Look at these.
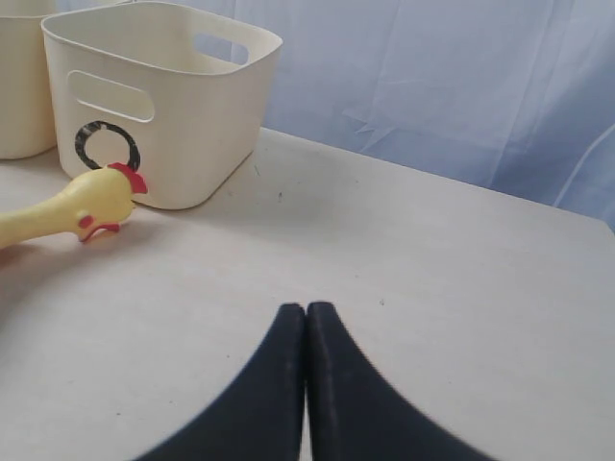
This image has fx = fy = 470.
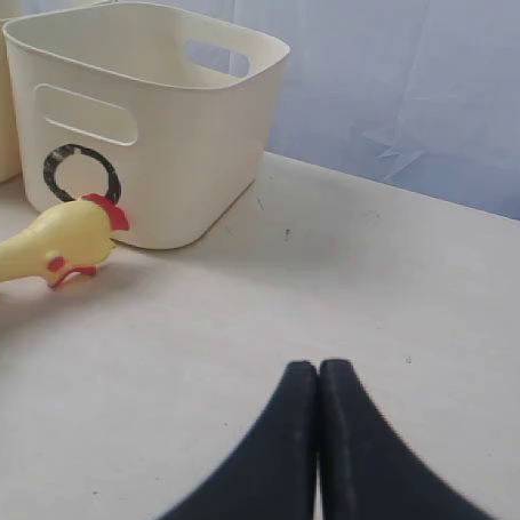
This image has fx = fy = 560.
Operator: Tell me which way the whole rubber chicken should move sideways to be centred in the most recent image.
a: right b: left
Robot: a
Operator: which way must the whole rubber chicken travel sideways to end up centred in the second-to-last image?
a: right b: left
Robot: a
